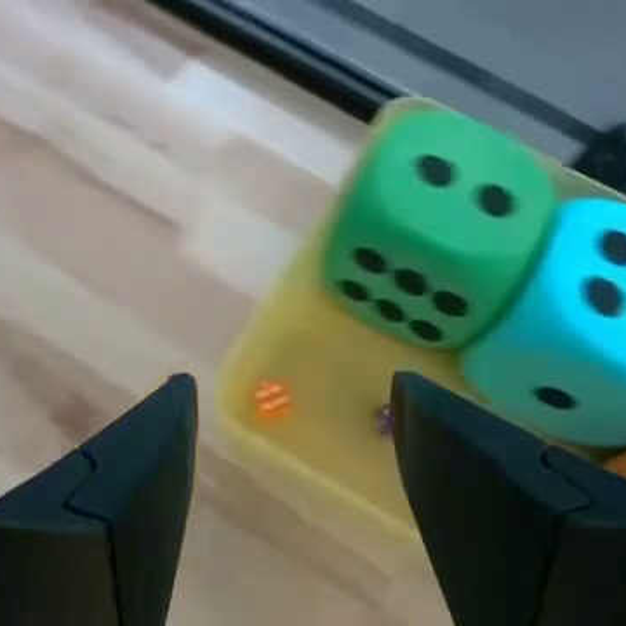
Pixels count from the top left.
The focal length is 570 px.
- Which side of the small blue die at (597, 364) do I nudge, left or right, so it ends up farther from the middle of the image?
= left
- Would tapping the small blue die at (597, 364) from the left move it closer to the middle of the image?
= no
